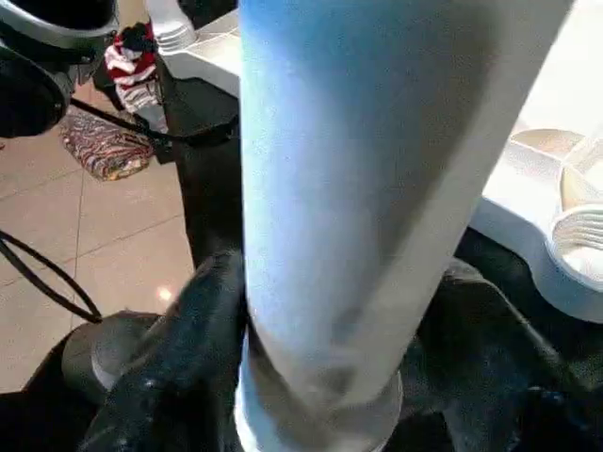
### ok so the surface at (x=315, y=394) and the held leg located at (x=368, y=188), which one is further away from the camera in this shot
the surface at (x=315, y=394)

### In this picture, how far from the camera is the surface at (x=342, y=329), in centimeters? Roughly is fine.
7 centimeters

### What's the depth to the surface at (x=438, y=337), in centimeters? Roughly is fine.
7 centimeters

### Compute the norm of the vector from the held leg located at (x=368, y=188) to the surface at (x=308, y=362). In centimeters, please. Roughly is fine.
4 centimeters

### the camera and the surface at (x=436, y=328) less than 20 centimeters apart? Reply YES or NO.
YES

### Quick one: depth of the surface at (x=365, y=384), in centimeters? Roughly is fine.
8 centimeters

